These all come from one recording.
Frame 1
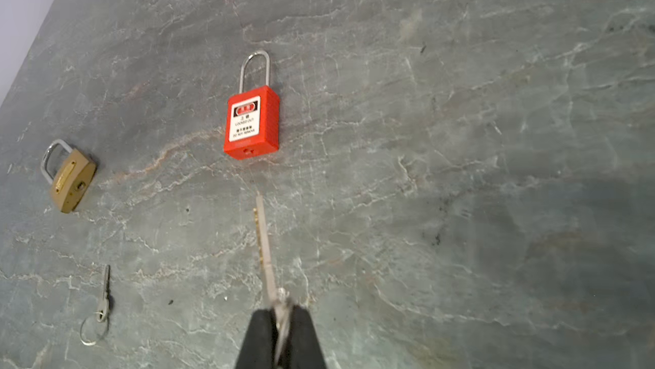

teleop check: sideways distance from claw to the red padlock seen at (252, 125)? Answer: left 16 millimeters
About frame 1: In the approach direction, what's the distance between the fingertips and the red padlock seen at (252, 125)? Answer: 168 millimeters
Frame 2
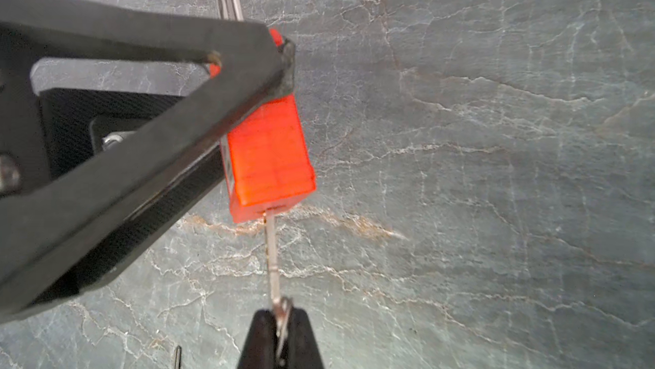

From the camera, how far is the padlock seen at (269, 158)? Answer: 87 millimeters
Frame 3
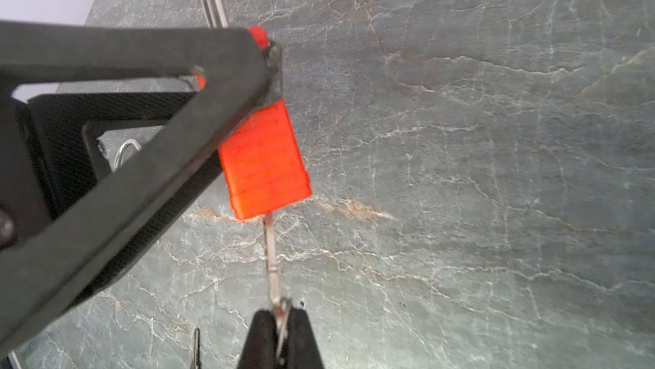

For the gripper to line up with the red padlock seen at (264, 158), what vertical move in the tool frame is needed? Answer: up 43 millimeters
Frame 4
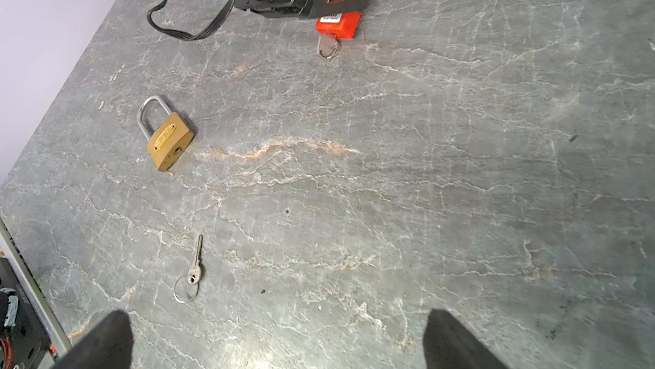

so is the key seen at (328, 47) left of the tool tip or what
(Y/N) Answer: N
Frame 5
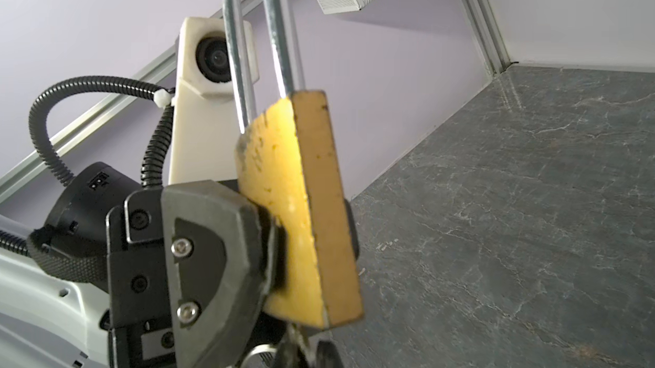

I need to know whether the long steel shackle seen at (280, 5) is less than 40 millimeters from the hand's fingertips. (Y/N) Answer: N
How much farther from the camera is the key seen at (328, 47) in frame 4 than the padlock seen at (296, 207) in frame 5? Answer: 283 millimeters
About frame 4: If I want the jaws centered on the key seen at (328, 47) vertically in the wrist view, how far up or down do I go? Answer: up 2 millimeters
